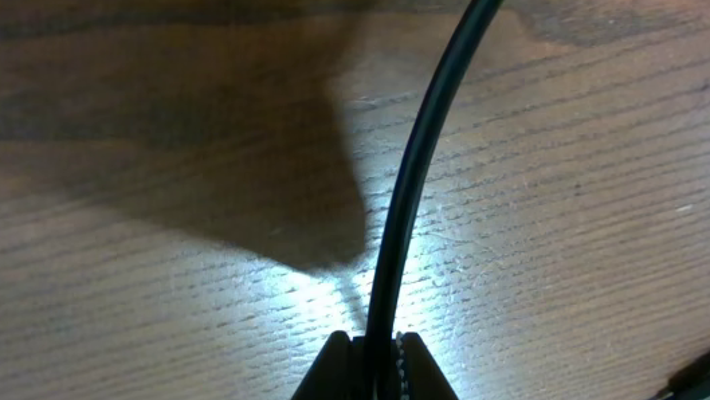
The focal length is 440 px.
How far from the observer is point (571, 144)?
0.342 ft

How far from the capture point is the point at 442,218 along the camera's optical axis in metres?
0.11

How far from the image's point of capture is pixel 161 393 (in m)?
0.12

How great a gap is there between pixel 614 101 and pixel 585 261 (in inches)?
1.87

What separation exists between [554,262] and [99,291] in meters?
0.12

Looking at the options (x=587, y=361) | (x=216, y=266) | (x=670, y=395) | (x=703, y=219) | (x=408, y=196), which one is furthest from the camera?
(x=670, y=395)

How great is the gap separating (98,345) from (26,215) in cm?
3.7

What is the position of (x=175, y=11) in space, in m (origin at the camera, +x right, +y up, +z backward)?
(-0.032, 0.033, -0.078)

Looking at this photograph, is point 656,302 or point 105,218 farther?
point 656,302

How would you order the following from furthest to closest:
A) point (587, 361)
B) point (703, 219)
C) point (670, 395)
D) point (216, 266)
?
point (670, 395) → point (587, 361) → point (703, 219) → point (216, 266)

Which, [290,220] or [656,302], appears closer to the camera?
[290,220]

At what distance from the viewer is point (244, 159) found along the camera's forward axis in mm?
93

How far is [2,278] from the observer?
96 millimetres

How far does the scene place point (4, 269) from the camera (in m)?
0.10

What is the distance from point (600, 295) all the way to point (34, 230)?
150mm

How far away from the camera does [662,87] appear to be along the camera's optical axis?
0.10m

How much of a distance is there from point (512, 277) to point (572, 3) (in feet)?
0.23

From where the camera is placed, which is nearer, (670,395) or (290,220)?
(290,220)

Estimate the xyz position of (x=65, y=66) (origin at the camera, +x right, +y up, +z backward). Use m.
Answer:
(-0.051, 0.024, -0.080)

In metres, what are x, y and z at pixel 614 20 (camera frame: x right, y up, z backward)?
(0.056, 0.039, -0.092)

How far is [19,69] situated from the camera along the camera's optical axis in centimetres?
7.9

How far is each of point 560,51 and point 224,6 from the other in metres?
0.07

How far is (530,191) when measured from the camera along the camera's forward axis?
0.11 metres
